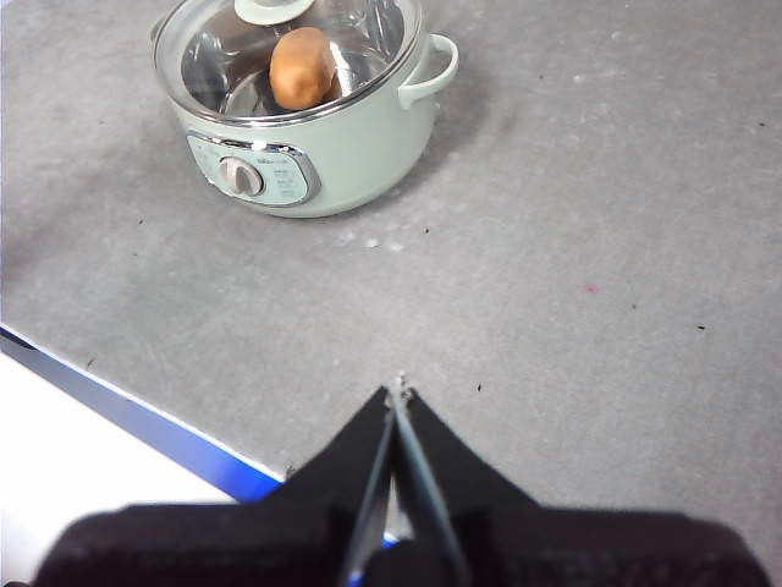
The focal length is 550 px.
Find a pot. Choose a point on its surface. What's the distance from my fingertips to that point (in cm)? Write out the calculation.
Where the fingertips would meet: pixel (400, 398), depth ≈ 13.4 cm
Pot: pixel (304, 116), depth ≈ 43.0 cm
Forward = object depth - fingertip depth = 43.0 - 13.4 = 29.6 cm
Right of the fingertips ≈ -7.5 cm
Down from the fingertips ≈ -16.2 cm
Total distance = sqrt(forward^2 + right^2 + down^2) = sqrt(29.6^2 + (-7.5)^2 + (-16.2)^2) = 34.6 cm
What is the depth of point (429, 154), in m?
0.573
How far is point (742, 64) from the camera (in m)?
0.581
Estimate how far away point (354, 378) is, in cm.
46.0
